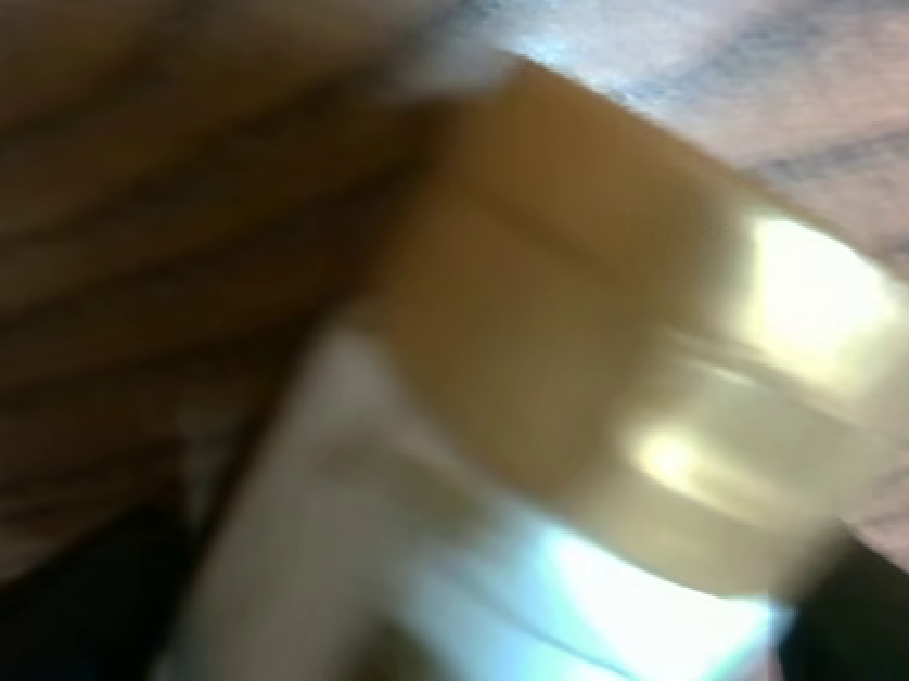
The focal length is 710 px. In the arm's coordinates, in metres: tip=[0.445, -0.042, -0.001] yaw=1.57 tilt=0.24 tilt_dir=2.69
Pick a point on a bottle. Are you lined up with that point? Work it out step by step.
Bottle: pixel (608, 551)
Spot straight below the gripper: (452, 542)
Error right in the image ≈ 0.012 m
Error up in the image ≈ 0.015 m
Image right, in the arm's axes = (cos(yaw), sin(yaw)) = (cos(1.57), sin(1.57)) = (0.001, 1.000)
Image up, in the arm's axes = (-sin(yaw), cos(yaw)) = (-1.000, 0.001)
Move = error right * image right + error up * image up = 0.012 * (0.001, 1.000) + 0.015 * (-1.000, 0.001) = (-0.015, 0.012) m
New position = tip + move = (0.445, -0.042) + (-0.015, 0.012) = (0.430, -0.030) m
Length of the move = sqrt((-0.015)^2 + 0.012^2) = 0.019 m
Lined up (within 0.02 m)? 0.019 < 0.02, so yes
